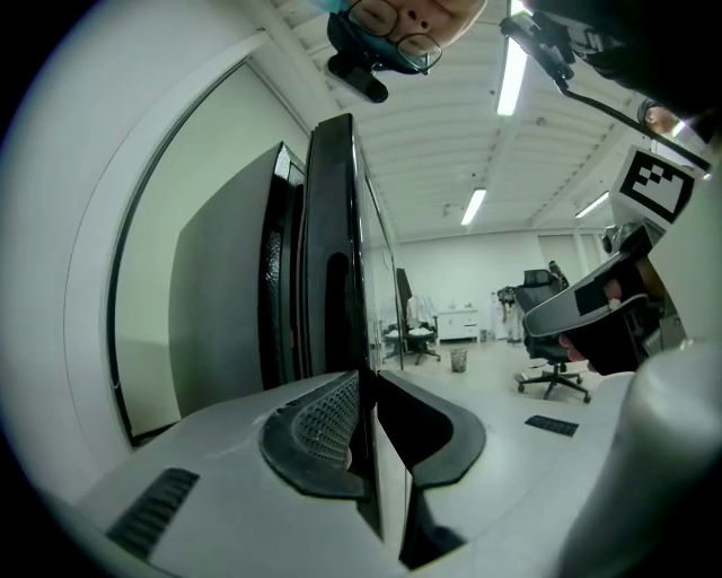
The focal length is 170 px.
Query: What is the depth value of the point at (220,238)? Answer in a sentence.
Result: By my estimate, the point at (220,238) is 0.15 metres from the camera.
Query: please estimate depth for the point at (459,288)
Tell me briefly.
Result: The point at (459,288) is at a depth of 4.00 metres.
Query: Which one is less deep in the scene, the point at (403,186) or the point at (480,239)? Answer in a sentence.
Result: Of the point at (403,186) and the point at (480,239), the lower depth value goes to the point at (403,186).
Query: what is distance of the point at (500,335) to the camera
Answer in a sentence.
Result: Along the camera's viewing axis, the point at (500,335) is 3.40 metres out.
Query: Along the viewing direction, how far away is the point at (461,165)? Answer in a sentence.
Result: The camera's distance to the point at (461,165) comes out to 2.12 metres.
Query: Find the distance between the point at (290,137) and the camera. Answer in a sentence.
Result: In camera coordinates, the point at (290,137) has a depth of 1.13 metres.
